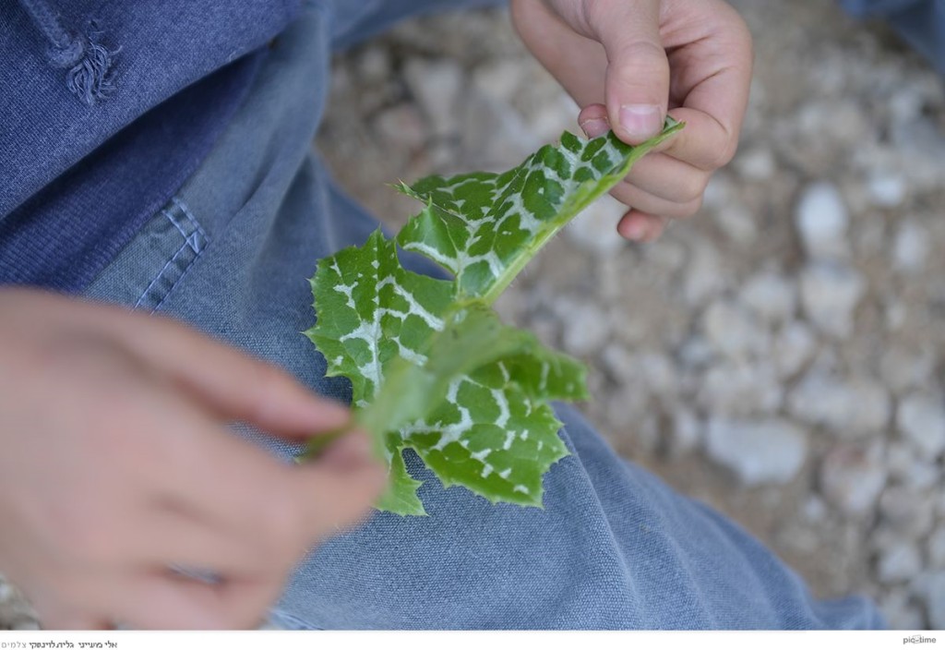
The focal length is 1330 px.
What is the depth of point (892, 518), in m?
0.638
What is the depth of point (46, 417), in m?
0.303
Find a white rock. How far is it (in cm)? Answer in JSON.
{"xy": [757, 449], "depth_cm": 64.1}
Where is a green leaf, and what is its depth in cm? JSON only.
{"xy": [457, 328], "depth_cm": 36.7}
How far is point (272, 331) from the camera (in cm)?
44.8
